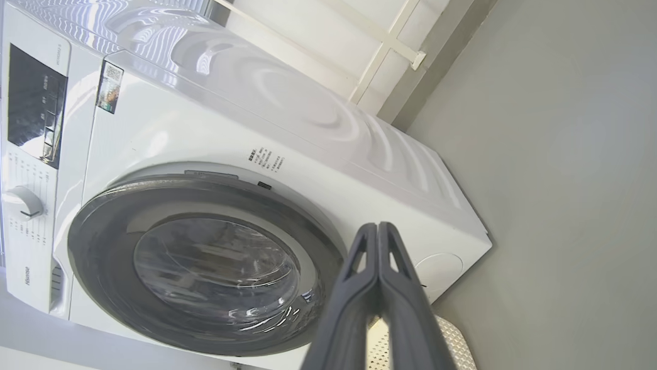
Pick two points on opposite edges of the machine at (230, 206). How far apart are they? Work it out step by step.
Actual span ~ 60.2 cm
Edges: (198, 352), (265, 52)
Apparent span = sqrt((265 - 198)**2 + (352 - 52)**2) = 307 px
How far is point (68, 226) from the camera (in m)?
0.468
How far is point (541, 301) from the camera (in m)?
0.475
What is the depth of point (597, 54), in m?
0.570
